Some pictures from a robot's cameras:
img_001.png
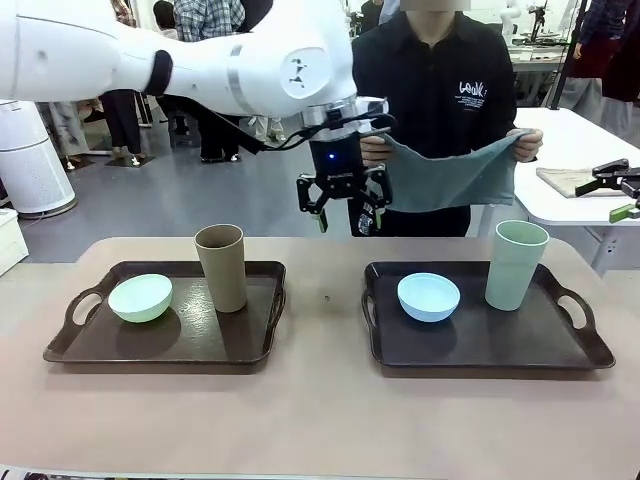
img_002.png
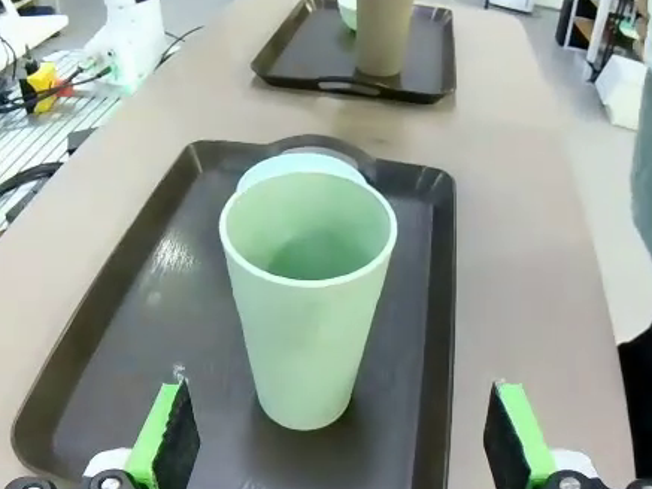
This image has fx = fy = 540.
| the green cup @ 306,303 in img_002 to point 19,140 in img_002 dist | 89.4 cm |
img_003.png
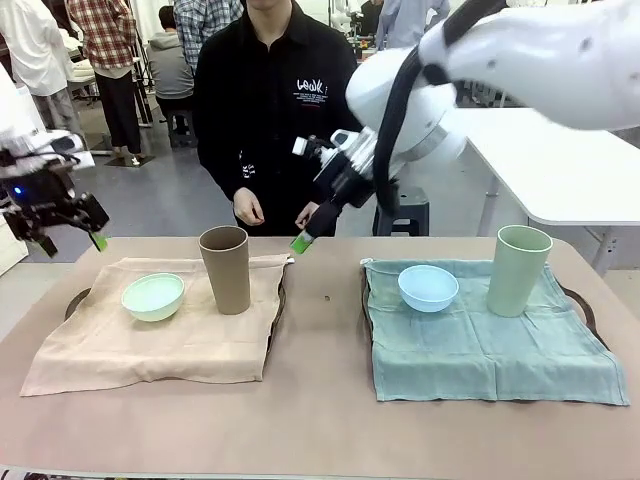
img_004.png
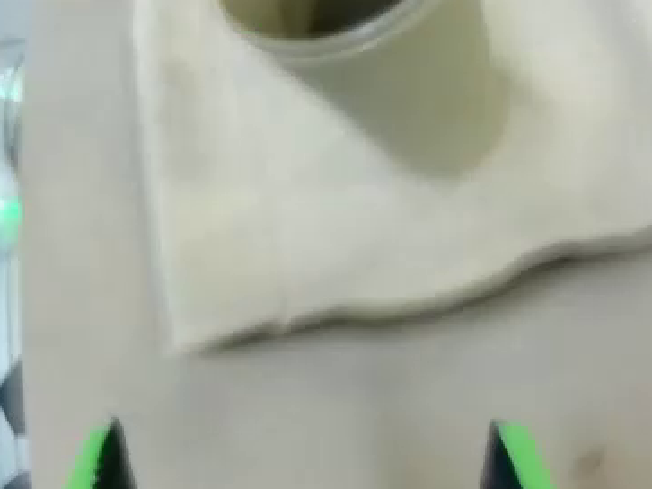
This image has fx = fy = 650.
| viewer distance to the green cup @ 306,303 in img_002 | 24.3 cm |
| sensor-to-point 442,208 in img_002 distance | 51.8 cm |
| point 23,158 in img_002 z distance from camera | 84.8 cm |
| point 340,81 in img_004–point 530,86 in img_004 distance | 15.8 cm |
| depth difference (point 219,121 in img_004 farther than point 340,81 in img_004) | 17.9 cm |
